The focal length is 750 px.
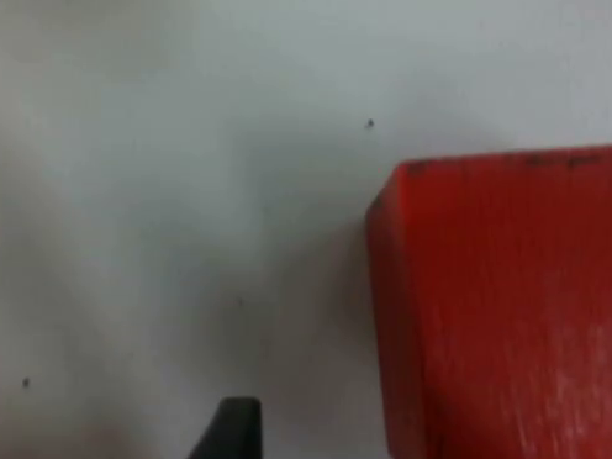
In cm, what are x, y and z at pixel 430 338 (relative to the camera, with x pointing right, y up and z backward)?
(1.7, -1.5, -10.7)

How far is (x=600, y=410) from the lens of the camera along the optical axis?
10.6 cm

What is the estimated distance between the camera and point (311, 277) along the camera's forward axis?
158mm

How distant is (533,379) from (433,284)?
1.9 centimetres

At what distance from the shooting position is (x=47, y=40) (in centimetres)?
16.3

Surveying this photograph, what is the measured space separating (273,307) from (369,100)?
0.049 meters

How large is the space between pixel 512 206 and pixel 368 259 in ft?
0.170

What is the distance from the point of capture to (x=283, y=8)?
16.4 cm

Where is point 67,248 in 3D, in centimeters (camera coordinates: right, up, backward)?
(-5.0, -0.4, -15.7)

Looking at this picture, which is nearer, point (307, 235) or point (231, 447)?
point (231, 447)

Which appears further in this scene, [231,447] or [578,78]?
[578,78]

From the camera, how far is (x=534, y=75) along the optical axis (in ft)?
0.536

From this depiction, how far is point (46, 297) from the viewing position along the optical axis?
15.6 cm

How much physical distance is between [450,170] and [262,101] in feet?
0.207

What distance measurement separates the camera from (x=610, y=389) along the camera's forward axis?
106 millimetres

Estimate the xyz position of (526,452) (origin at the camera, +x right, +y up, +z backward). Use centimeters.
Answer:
(3.0, -3.1, -10.5)

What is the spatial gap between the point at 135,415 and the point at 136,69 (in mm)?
73

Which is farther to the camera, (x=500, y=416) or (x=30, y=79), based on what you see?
(x=30, y=79)

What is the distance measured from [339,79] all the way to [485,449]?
8.7 centimetres

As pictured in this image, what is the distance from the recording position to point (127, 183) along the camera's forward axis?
15.9cm

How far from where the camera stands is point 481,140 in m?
0.161
